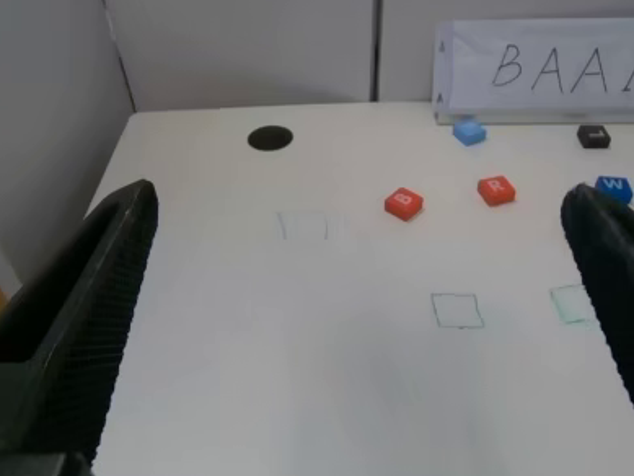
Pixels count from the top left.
the surface at (277, 119) z-depth: 71.3 centimeters
the surface at (222, 118) ↔ the surface at (418, 463) distance: 51.3 centimeters
camera depth of the surface at (222, 118): 72.0 centimeters
the surface at (507, 398) camera range: 41.4 centimeters
the surface at (507, 398) → the surface at (510, 127) length: 39.4 centimeters
the surface at (418, 463) depth value: 38.0 centimeters
viewer distance to the surface at (510, 127): 68.2 centimeters
the surface at (444, 61) camera range: 67.2 centimeters
